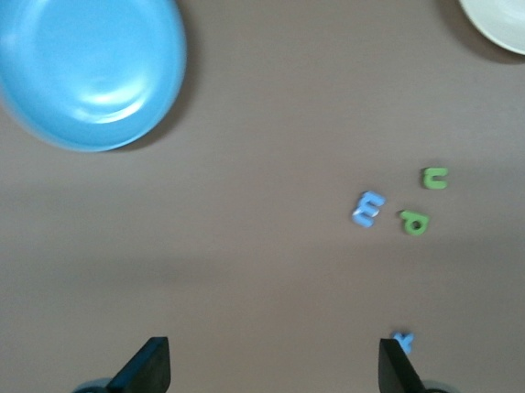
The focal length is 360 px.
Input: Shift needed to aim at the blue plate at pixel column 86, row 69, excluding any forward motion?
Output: Left 0.21 m, up 0.21 m
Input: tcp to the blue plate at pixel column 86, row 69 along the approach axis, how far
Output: ~0.23 m
